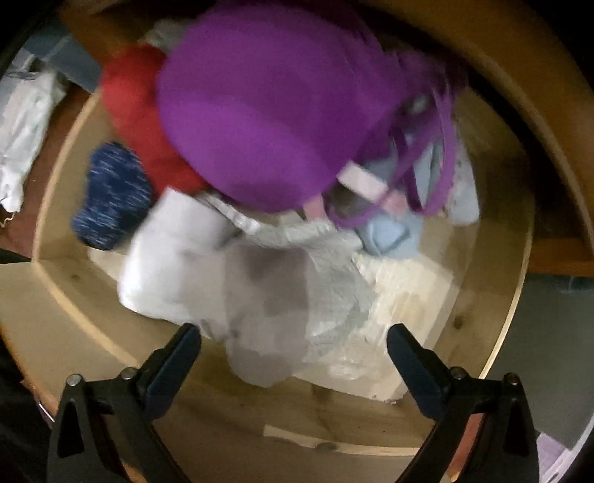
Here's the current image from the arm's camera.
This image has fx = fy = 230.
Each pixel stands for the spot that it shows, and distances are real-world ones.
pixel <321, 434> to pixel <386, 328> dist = 9.5 centimetres
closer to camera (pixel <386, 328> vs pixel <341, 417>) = pixel <341, 417>
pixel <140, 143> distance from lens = 10.1 centimetres
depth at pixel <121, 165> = 10.6 centimetres
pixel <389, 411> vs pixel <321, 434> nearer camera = pixel <321, 434>
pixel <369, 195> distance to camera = 11.6 centimetres
